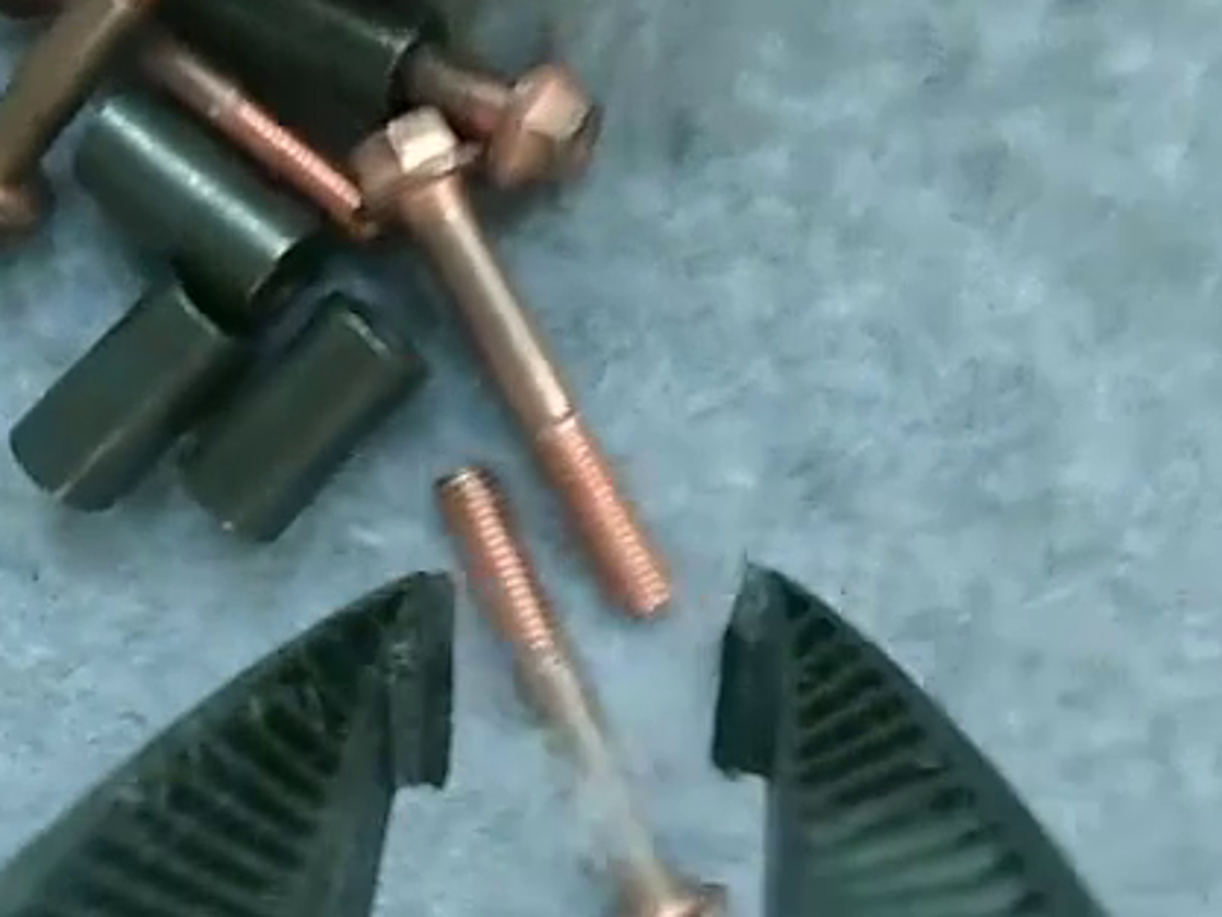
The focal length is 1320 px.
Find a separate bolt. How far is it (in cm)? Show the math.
Pixel: (411, 162)
Endpoints: (394, 124), (620, 607)
Span in pixels = √((620 − 394)² + (607 − 124)²) = 533 px
Actual span ≈ 7.3 cm
Depth = focal length × actual span / span in pixels = 1320 × 7.3 / 533 = 18.1 cm
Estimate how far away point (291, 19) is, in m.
0.183
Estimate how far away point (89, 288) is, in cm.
19.9
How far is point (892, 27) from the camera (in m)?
0.181
